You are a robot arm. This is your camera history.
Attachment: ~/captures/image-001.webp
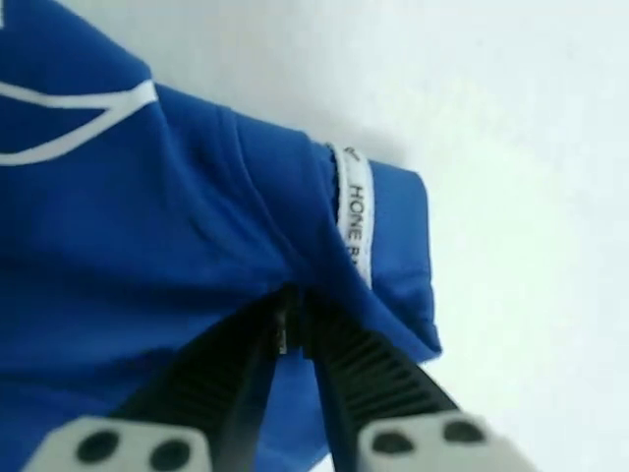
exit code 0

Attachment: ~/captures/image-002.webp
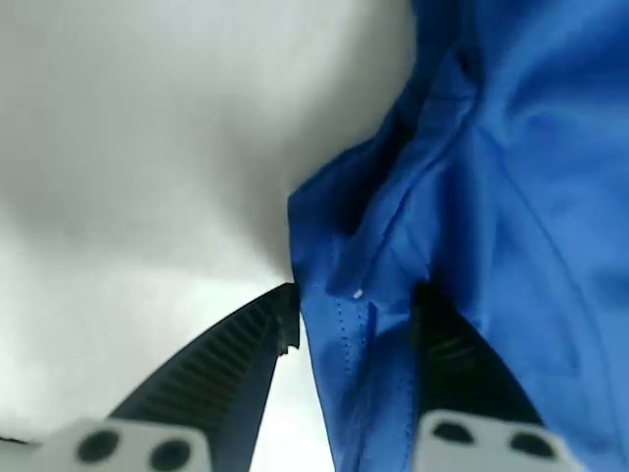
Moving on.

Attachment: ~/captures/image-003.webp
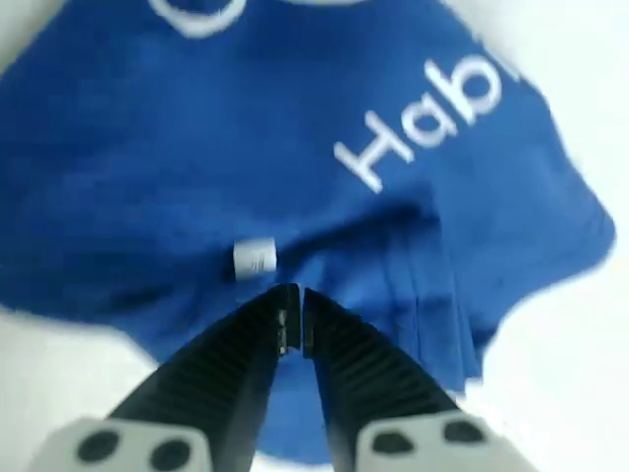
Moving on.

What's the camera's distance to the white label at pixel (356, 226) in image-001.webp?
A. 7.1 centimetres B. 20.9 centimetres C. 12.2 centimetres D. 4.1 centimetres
C
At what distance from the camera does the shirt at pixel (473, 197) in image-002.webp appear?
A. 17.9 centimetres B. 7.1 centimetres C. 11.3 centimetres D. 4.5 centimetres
C
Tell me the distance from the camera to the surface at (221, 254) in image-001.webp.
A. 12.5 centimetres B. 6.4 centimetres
A
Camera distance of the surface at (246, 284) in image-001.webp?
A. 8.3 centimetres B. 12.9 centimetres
B
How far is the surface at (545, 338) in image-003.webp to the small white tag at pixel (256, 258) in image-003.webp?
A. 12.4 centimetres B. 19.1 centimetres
A
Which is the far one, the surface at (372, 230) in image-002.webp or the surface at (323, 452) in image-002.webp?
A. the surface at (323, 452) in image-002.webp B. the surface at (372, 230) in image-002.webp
A
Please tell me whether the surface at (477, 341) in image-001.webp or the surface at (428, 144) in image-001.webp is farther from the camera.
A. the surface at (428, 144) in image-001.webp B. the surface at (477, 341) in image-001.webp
B
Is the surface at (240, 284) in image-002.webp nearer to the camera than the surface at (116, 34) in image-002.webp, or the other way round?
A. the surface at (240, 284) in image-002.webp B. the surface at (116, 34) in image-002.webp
B
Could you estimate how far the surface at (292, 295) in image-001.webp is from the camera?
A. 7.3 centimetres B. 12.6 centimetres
B
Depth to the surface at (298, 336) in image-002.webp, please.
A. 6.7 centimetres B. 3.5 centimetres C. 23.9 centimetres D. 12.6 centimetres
D
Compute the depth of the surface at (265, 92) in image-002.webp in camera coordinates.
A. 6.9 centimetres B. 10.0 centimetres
B
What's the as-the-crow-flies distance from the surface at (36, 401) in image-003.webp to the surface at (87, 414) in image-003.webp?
2.0 centimetres
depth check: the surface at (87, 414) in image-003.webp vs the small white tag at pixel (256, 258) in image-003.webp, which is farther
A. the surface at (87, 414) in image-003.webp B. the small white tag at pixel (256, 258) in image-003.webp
A
